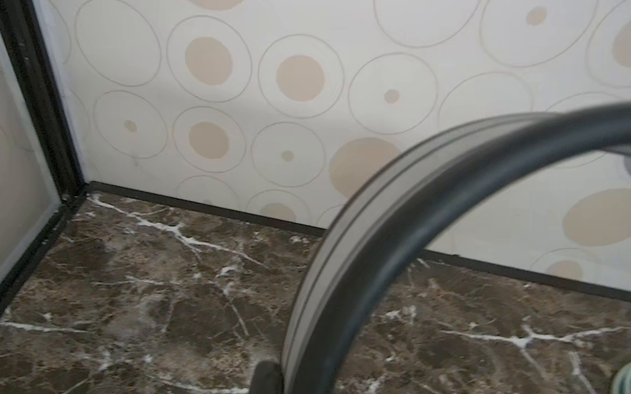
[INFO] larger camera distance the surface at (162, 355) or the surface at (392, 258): The surface at (162, 355).
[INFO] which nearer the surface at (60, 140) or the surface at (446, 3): The surface at (446, 3).
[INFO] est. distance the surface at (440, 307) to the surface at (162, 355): 34.7cm.
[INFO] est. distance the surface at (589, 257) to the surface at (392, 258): 66.9cm.
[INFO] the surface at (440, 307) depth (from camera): 52.3cm.
